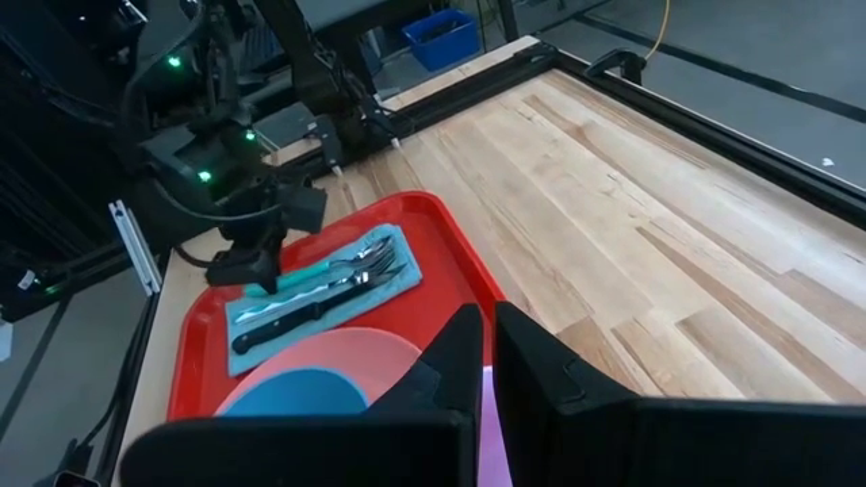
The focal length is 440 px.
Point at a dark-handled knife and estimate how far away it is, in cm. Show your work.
Location: (307, 313)
Opposite edges: (234, 350), (387, 271)
Size in pixels = sqrt((387 - 234)^2 + (350 - 271)^2) = 172 px
Real size ≈ 19.1 cm
Depth = focal length * real size / size in pixels = 440 * 19.1 / 172 = 48.9 cm
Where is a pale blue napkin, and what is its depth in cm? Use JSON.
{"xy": [241, 363], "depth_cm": 48.1}
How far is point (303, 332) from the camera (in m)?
0.485
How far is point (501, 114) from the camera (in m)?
0.707
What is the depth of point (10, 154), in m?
1.843
